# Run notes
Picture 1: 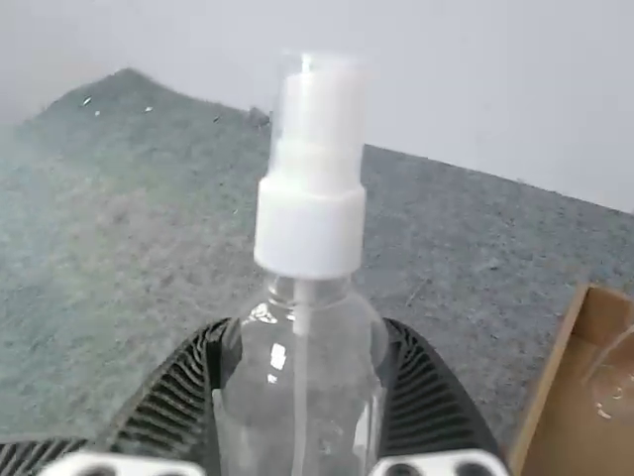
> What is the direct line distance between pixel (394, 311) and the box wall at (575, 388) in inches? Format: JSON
{"result_in": 5.3}
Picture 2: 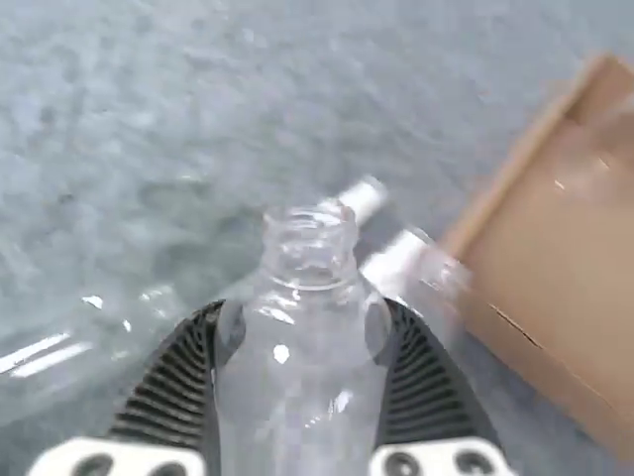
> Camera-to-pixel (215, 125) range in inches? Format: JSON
{"result_in": 10.3}
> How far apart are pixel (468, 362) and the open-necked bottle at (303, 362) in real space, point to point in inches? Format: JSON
{"result_in": 6.0}
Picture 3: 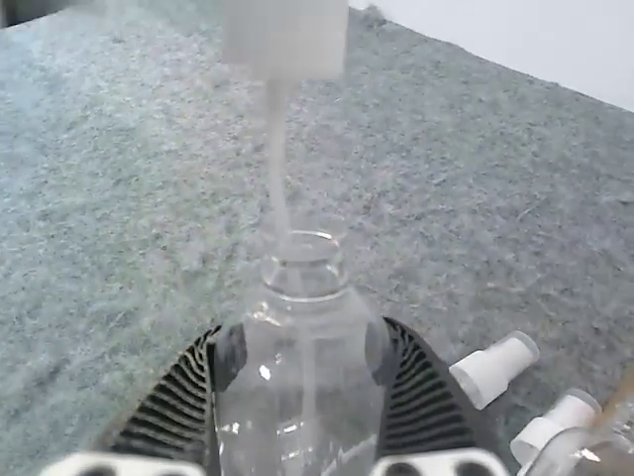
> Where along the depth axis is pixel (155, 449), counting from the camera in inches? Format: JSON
{"result_in": 3.1}
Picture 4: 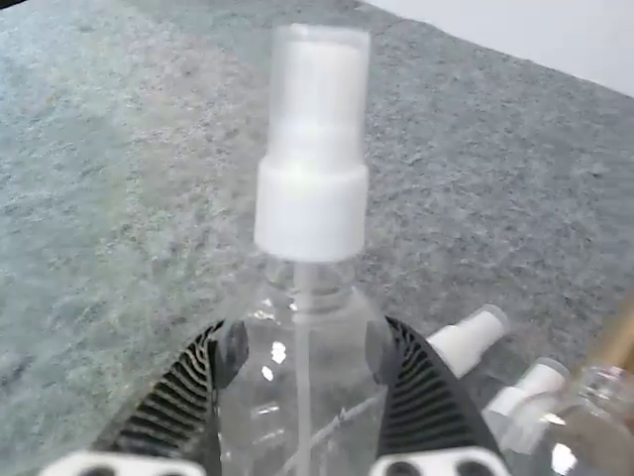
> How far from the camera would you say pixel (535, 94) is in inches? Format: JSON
{"result_in": 15.2}
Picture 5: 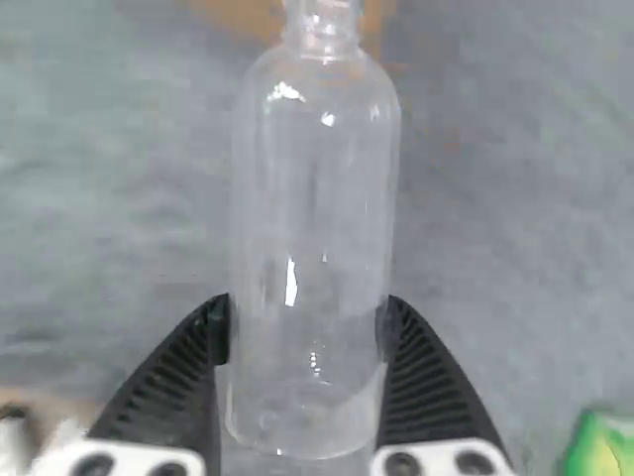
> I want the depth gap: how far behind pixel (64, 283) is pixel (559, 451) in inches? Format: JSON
{"result_in": 3.0}
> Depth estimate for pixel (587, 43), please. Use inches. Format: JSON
{"result_in": 10.4}
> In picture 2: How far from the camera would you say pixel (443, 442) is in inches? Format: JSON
{"result_in": 3.2}
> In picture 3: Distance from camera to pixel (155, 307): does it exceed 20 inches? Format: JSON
{"result": false}
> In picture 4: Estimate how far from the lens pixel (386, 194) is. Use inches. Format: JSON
{"result_in": 12.2}
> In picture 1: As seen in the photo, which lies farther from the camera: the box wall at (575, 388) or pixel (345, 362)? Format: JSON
{"result": "box wall at (575, 388)"}
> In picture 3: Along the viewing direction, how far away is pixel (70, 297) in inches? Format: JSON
{"result_in": 10.1}
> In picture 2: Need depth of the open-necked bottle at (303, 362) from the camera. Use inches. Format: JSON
{"result_in": 4.8}
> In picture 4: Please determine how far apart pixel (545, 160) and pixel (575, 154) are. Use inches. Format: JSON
{"result_in": 1.1}
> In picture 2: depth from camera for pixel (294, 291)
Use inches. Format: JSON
{"result_in": 4.9}
